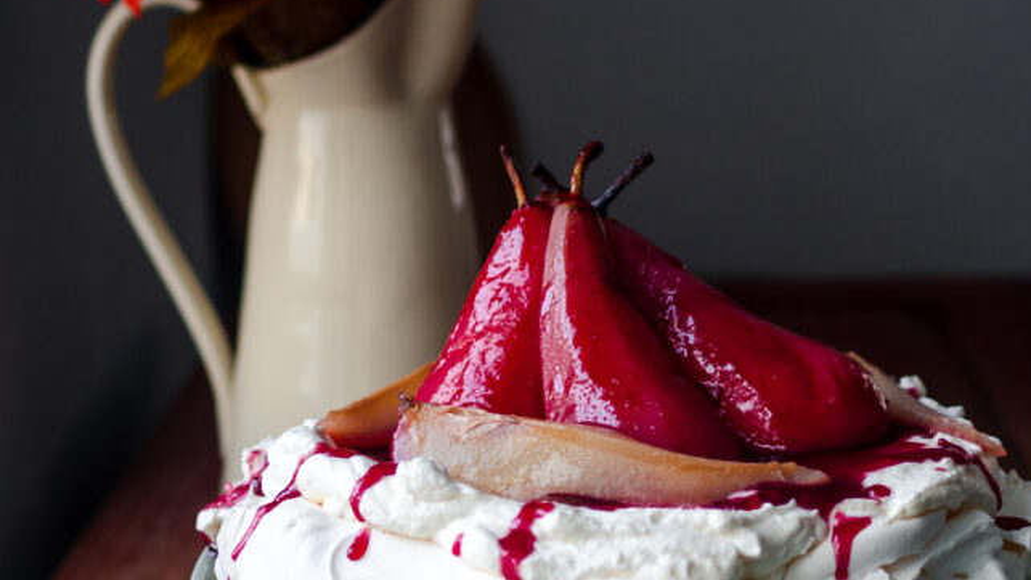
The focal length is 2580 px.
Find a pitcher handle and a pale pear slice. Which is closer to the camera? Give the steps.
Pitcher handle: at (145, 201), depth ≈ 102.7 cm
Pale pear slice: at (574, 461), depth ≈ 67.0 cm
Compare the depths: 67.0 < 102.7
Closer to the camera: pale pear slice
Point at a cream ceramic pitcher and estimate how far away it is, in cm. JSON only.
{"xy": [328, 209], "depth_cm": 98.0}
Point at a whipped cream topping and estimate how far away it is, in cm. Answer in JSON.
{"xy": [631, 577], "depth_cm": 64.8}
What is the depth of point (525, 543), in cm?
65.5
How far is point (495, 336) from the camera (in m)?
0.71
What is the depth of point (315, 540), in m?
0.68
